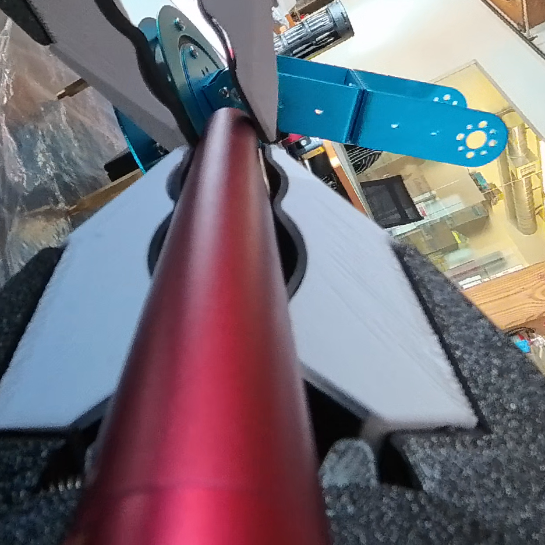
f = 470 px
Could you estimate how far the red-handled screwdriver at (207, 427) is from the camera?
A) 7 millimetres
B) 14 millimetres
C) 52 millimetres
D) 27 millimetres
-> C) 52 millimetres
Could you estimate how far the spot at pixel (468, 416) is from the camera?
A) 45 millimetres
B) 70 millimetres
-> B) 70 millimetres
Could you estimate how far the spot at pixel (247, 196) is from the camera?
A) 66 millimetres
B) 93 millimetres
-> B) 93 millimetres
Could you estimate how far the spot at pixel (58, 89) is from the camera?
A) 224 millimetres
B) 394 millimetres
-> A) 224 millimetres
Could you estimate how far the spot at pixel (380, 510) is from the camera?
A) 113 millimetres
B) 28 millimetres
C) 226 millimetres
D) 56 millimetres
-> D) 56 millimetres
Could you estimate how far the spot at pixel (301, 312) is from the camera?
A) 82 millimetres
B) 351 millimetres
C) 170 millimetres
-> A) 82 millimetres
